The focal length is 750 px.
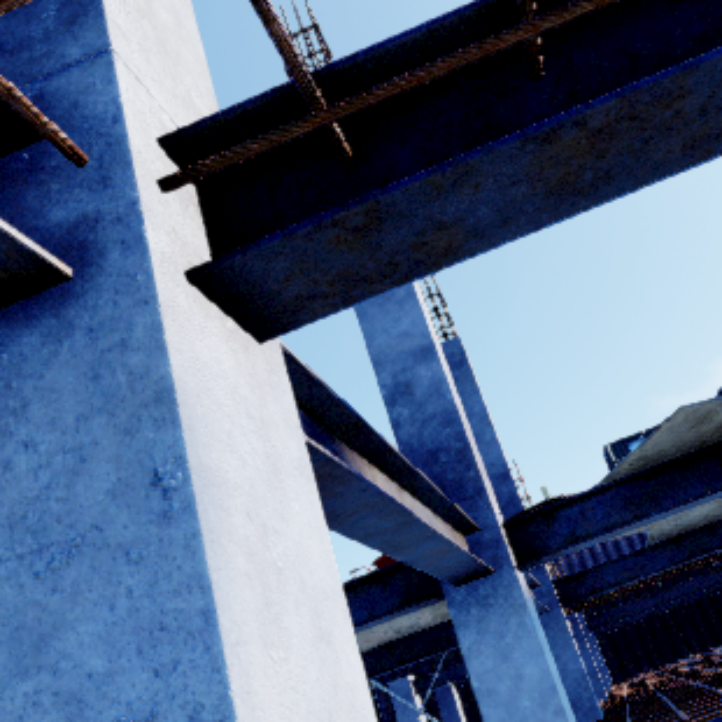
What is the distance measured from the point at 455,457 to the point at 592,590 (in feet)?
17.7

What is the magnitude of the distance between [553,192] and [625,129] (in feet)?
0.64

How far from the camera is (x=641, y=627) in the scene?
2697 cm

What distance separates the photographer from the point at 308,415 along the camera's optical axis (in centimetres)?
310

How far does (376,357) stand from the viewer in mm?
6859

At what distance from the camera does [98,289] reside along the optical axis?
141 centimetres

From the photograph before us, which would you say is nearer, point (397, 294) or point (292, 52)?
point (292, 52)

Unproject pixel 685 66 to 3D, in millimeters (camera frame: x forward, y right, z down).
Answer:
(1341, 612, -552)

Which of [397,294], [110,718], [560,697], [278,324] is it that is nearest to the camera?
[110,718]

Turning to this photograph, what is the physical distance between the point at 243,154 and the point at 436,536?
9.78 feet

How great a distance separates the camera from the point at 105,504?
4.06ft

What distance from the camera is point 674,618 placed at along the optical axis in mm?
26862

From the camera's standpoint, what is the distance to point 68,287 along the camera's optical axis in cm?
143

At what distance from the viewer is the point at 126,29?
1801mm

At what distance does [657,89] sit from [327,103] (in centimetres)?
71

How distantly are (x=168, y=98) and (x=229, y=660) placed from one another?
136cm

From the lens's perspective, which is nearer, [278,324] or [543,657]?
[278,324]

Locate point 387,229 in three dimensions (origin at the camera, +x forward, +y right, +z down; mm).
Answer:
(1538, 63, -269)

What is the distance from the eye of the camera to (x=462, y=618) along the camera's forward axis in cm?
576

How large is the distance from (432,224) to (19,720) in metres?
1.12

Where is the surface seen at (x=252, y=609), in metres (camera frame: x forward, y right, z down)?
(1.22, -0.17, 0.40)

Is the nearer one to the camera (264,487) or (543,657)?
(264,487)

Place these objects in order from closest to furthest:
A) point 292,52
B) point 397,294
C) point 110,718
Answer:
1. point 110,718
2. point 292,52
3. point 397,294
